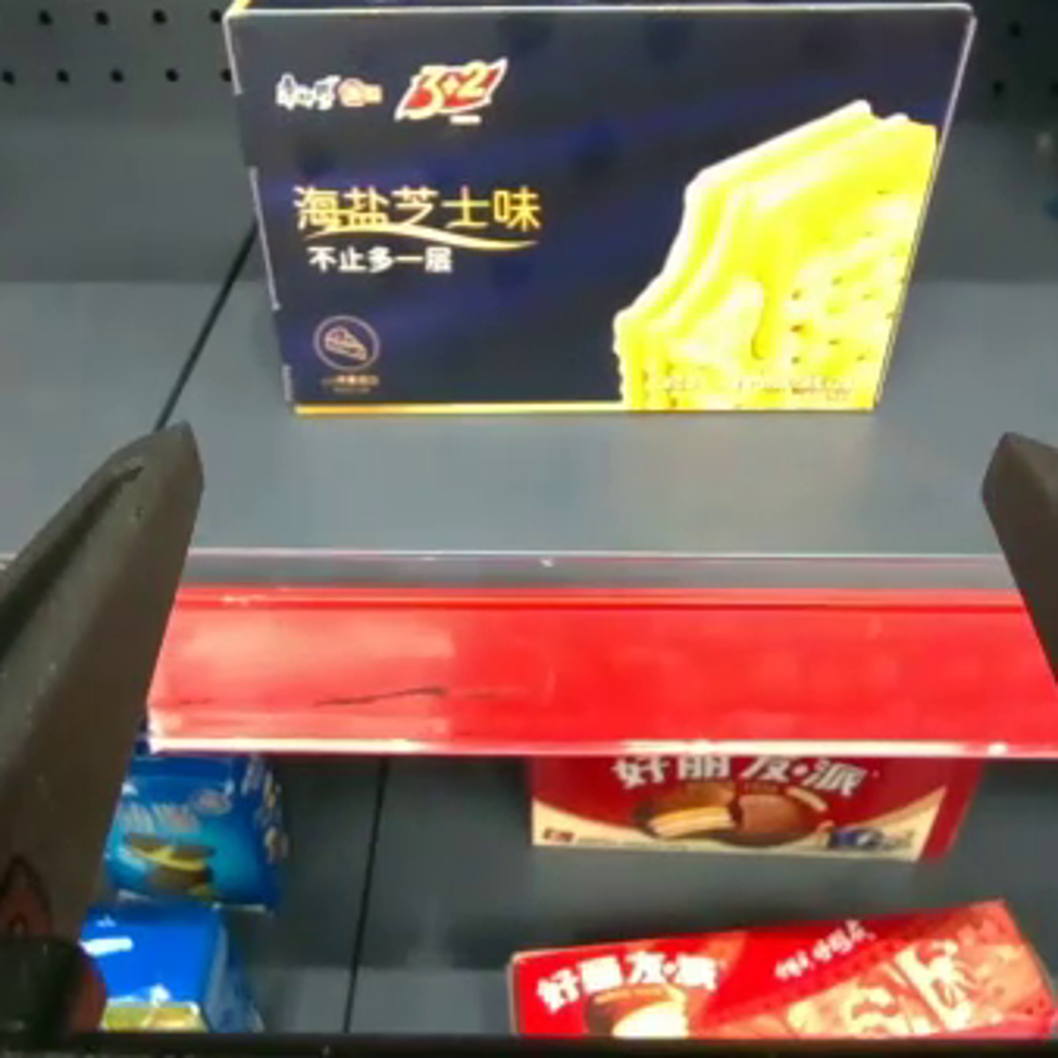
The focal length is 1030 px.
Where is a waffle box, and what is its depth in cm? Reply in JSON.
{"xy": [590, 164], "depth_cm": 30.6}
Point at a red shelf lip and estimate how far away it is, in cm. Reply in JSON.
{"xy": [502, 671], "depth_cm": 30.0}
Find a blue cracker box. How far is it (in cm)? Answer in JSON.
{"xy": [161, 950], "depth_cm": 58.2}
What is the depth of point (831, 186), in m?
0.310
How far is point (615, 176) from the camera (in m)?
0.308
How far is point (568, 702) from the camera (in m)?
0.304
